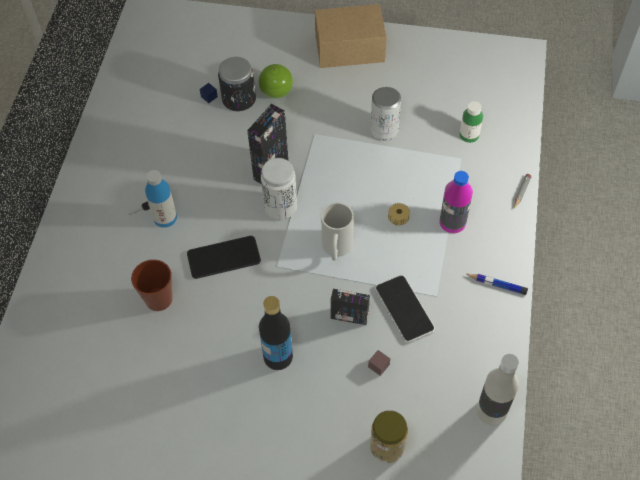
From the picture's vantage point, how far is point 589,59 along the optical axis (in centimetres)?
313.8

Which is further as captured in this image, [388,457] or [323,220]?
[323,220]

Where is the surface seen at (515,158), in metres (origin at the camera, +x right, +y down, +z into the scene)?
(0.450, -0.188, 2.168)

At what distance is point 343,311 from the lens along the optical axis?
6.286 feet

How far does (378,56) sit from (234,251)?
0.638m

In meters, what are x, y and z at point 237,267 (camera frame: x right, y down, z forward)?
(-0.177, 0.059, 2.017)

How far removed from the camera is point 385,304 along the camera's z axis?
77.24 inches

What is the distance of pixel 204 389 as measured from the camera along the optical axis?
187.8 centimetres

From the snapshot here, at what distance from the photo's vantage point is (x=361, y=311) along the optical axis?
1.900 meters

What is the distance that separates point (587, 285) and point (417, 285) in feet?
2.913

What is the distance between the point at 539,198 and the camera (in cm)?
284.6

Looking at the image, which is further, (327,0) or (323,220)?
(327,0)

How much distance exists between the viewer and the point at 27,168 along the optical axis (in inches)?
78.36

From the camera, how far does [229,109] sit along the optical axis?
225.1cm

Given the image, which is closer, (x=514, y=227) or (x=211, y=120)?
(x=514, y=227)

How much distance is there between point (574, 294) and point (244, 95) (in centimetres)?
112.5

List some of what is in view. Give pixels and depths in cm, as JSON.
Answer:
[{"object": "block", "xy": [208, 93], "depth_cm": 224.8}, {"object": "bottle", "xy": [275, 335], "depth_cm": 177.3}]

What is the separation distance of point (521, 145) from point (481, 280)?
0.387 metres
